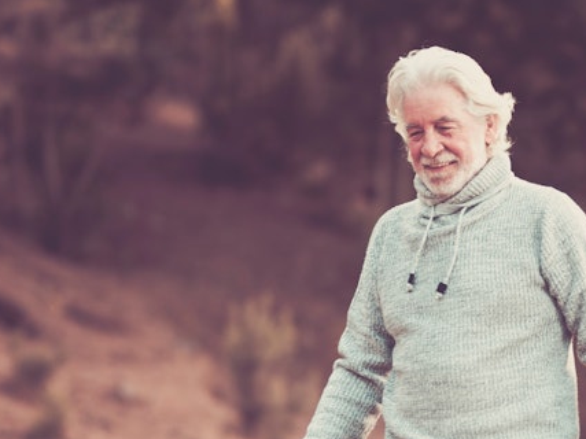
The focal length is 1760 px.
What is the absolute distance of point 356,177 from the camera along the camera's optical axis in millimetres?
20305

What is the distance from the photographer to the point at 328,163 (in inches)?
799

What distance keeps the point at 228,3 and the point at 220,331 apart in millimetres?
6310

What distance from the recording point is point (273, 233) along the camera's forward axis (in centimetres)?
1918

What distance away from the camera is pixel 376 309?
4289 mm

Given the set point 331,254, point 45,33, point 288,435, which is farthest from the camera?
point 331,254

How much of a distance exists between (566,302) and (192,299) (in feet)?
42.5

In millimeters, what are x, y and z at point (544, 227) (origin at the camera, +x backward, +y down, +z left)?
(-3975, 17, -571)

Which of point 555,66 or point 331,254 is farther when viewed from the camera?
point 331,254

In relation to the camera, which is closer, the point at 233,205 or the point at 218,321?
the point at 218,321

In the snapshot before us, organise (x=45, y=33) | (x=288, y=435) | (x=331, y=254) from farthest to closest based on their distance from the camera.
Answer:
1. (x=331, y=254)
2. (x=45, y=33)
3. (x=288, y=435)

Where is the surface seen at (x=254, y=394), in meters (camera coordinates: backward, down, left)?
(-11.58, 1.15, 0.25)

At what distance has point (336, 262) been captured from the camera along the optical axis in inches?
738

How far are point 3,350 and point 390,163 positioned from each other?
649 centimetres

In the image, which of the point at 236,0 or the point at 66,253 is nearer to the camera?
the point at 66,253

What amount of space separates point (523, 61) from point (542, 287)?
1231 cm

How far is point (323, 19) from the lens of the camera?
65.3 ft

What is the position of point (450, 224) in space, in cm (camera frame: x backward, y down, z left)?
(-409, 1, -37)

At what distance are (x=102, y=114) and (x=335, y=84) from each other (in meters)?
2.79

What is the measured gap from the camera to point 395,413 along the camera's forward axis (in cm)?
405

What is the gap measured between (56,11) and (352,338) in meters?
10.9

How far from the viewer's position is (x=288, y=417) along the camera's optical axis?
11.6 meters

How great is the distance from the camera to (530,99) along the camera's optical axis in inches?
656
